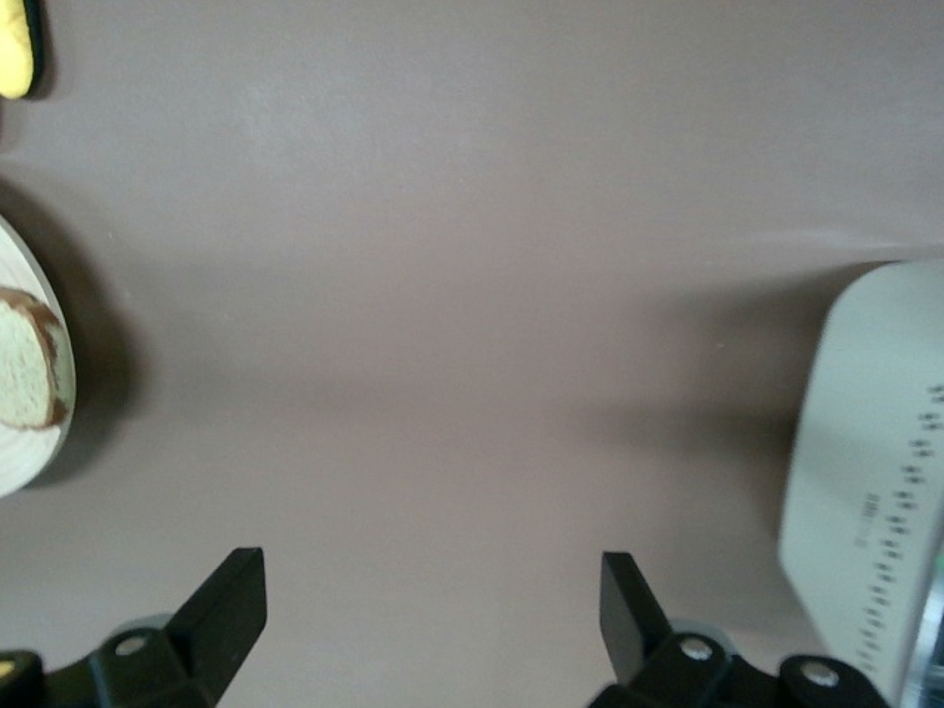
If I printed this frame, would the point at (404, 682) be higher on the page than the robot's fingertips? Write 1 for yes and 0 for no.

0

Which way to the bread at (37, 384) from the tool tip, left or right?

Left

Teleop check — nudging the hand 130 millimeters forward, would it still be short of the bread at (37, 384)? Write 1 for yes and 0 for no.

1

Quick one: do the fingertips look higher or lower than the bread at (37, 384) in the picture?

Lower

